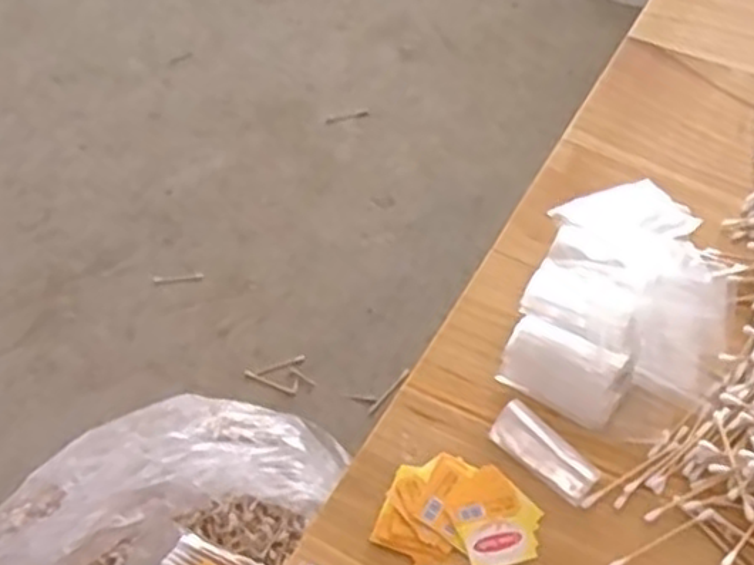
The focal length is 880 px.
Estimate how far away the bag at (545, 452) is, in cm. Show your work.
Edges: (498, 414), (588, 493)
True size ≈ 6.9 cm
Apparent size = √((588 − 498)² + (493 − 414)²) = 120 px
Depth = focal length × true size ÷ apparent size = 880 × 6.9 ÷ 120 = 50.6 cm
